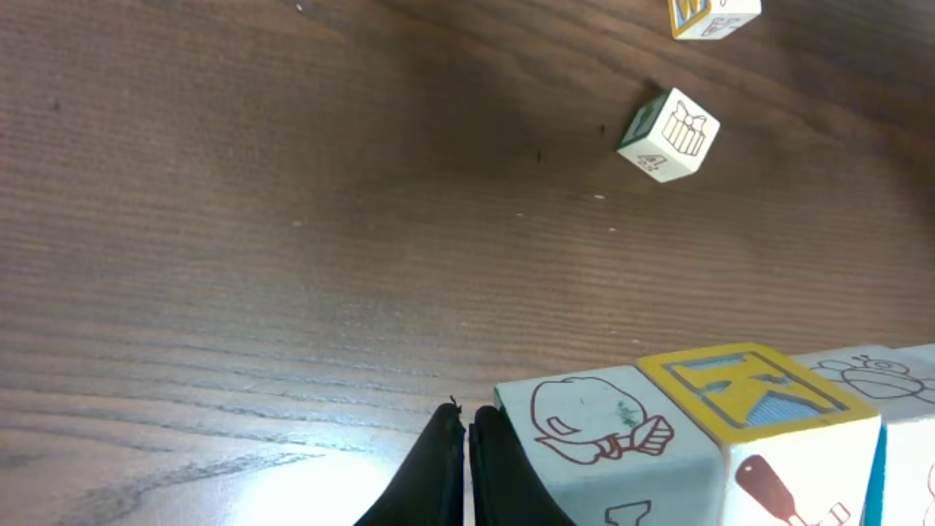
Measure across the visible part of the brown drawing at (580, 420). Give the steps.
Physical size ≈ 2.5 cm
Opposite edges: (532, 420), (666, 420)
Apparent size = 666 - 532 = 134 px
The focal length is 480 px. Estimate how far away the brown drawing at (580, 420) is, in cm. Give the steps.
Distance from the camera = focal length × physical size / apparent size = 480 × 2.5 / 134 = 9.0 cm
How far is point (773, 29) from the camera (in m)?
0.269
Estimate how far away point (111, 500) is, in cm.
18.5
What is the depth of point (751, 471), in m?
0.082
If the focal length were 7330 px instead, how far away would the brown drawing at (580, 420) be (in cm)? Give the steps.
Distance from the camera = focal length × physical size / apparent size = 7330 × 2.5 / 134 = 136.8 cm
